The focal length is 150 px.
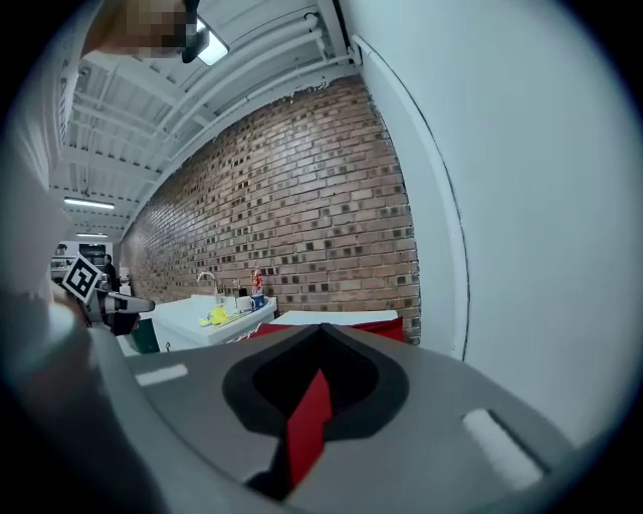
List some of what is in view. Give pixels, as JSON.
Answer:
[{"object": "tablecloth", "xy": [306, 432]}]

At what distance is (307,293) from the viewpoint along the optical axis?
0.88 m

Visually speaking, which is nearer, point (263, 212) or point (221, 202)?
point (263, 212)

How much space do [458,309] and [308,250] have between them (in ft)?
2.43

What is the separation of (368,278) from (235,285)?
3.085 feet

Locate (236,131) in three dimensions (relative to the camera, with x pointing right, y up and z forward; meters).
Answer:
(-0.803, 1.147, 1.092)

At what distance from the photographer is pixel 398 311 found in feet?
2.43

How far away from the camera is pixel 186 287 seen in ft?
4.14

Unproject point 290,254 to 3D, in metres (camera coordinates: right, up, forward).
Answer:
(-0.190, -0.010, 0.914)

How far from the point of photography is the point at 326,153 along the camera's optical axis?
0.85 m

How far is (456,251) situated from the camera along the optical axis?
32.2 cm

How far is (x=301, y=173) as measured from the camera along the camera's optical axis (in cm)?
89.7

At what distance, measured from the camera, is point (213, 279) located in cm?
112.2

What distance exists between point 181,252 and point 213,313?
3.680ft

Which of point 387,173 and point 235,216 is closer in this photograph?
point 387,173

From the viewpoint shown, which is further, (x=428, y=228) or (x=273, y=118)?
(x=273, y=118)

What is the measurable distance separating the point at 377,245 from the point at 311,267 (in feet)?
1.26

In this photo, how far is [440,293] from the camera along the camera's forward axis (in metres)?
0.47
